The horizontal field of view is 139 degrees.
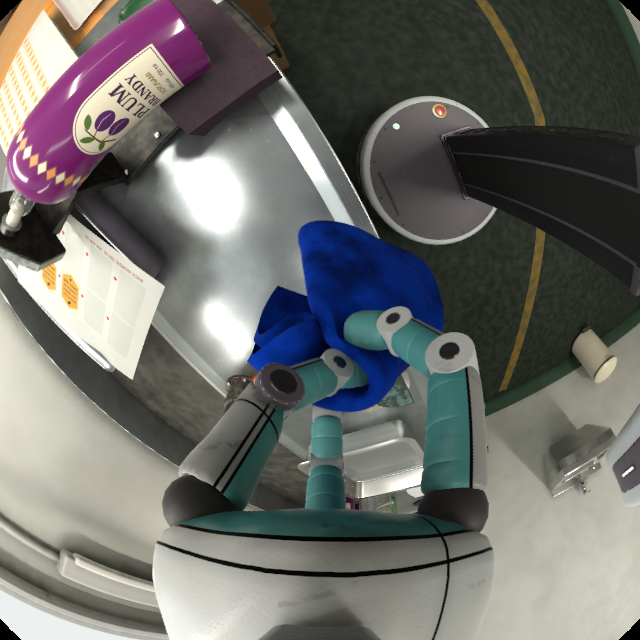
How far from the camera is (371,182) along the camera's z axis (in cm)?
72.4

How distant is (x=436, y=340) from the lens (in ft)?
0.238

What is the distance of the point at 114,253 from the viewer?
219 millimetres

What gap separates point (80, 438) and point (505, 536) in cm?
201.1

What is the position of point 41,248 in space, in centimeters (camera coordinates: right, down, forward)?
(-28.1, -7.2, 15.2)

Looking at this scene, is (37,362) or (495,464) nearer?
(37,362)

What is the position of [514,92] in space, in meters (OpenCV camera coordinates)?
(0.836, -0.978, 0.601)

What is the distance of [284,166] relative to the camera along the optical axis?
9.92 inches

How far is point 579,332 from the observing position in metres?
1.289

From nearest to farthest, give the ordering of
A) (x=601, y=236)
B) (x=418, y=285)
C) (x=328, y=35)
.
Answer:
(x=418, y=285) < (x=601, y=236) < (x=328, y=35)

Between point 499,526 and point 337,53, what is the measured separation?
98.65 inches

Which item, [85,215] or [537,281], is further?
[537,281]

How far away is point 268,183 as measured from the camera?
0.864 feet

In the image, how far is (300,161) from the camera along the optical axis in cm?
24.9

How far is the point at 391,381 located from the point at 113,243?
0.972 ft

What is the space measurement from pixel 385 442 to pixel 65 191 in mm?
558

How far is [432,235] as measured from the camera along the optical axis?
808 millimetres

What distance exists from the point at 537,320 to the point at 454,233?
1.057 meters

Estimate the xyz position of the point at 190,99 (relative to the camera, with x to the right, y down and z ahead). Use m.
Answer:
(-0.109, -0.185, 0.148)

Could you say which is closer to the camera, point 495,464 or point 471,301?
point 471,301

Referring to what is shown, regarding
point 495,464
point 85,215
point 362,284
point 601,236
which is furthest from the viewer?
point 495,464

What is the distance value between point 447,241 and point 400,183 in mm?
264

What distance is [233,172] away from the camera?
255mm
